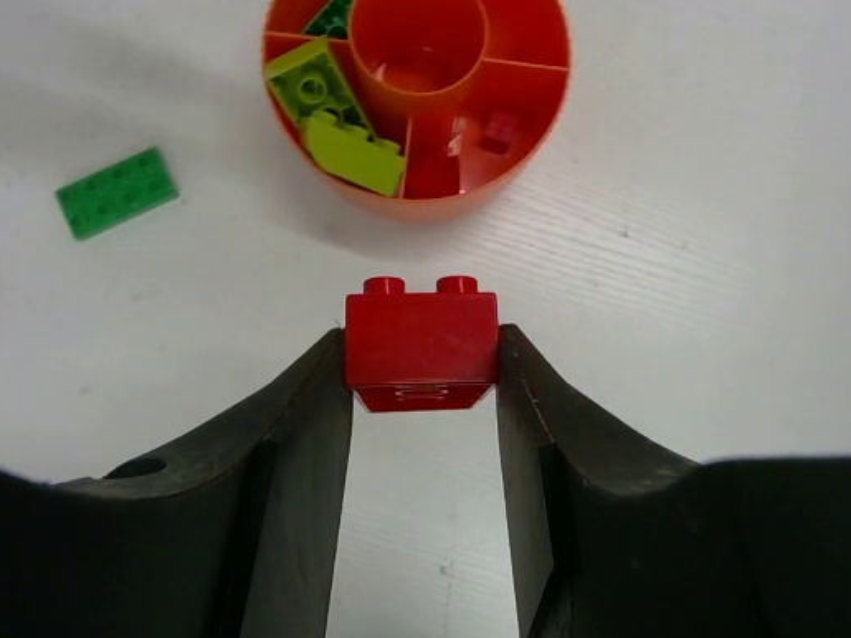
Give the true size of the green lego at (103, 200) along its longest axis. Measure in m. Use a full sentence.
Based on the photo, the length of the green lego at (103, 200) is estimated at 0.065 m.
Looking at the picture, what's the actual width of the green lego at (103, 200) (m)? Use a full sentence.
The physical width of the green lego at (103, 200) comes out to 0.033 m.
